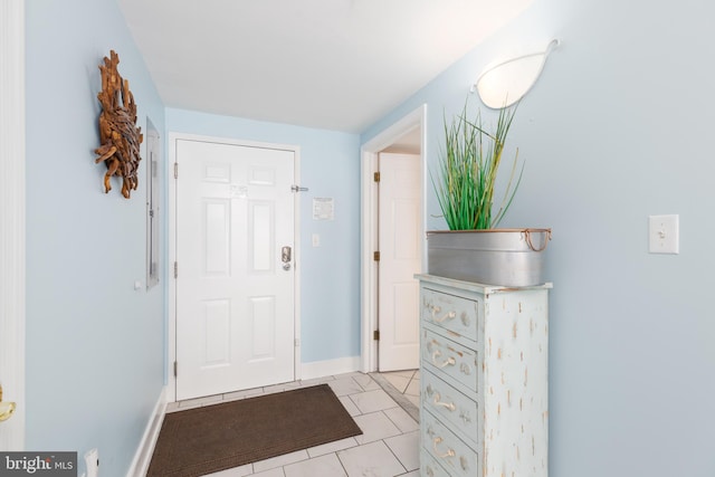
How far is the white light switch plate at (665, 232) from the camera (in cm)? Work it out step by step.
Edge pixels: (663, 214), (663, 254)
Physical size ~ 11.8 cm
Size in pixels = 254 - 214 = 40 px
Focal length ~ 310 px
Distance from the camera = focal length * physical size / size in pixels = 310 * 11.8 / 40 = 91.5 cm
